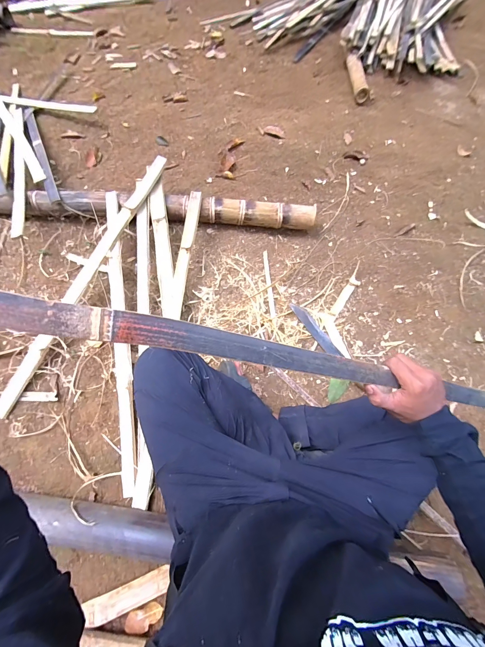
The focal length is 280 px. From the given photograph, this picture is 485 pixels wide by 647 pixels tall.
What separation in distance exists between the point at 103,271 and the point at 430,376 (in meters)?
0.90

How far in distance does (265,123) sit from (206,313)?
3.098ft

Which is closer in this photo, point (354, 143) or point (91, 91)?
point (354, 143)

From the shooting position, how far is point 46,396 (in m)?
0.79

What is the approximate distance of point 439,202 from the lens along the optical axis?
1055 millimetres

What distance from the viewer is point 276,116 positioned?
1.28m

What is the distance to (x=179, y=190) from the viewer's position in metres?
1.05

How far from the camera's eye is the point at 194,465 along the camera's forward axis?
50.6 centimetres

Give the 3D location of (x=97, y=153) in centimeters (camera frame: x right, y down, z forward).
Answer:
(-59.7, -69.8, 116.6)

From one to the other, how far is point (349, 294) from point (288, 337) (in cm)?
25.2

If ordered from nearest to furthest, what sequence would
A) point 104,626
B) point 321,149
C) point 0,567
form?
point 0,567, point 104,626, point 321,149

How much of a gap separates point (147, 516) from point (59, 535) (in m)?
0.18

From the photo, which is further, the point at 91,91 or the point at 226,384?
the point at 91,91

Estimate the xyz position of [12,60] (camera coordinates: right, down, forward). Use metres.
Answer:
(-1.298, -1.481, 1.604)

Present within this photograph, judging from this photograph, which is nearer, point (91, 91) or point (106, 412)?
point (106, 412)

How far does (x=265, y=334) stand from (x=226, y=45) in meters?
1.81

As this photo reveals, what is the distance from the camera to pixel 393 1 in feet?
5.56

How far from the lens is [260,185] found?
42.86 inches

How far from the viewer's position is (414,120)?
131.2 centimetres

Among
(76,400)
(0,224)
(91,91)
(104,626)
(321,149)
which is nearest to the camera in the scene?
(104,626)

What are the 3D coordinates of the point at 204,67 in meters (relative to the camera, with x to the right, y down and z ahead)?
(-0.203, -1.377, 1.531)

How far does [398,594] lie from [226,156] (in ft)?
4.32

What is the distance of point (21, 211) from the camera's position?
909mm
